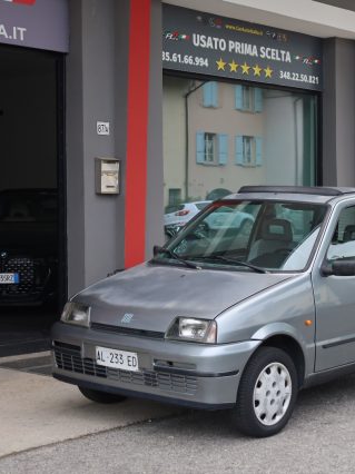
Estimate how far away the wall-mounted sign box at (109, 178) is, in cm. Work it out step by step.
Edge pixels: (107, 158), (107, 194)
Physical size ≈ 38.2 cm
Apparent size = 194 - 158 = 36 px
Focal length ≈ 890 px
Depth = focal length · physical size / apparent size = 890 · 38.2 / 36 = 944.4 cm
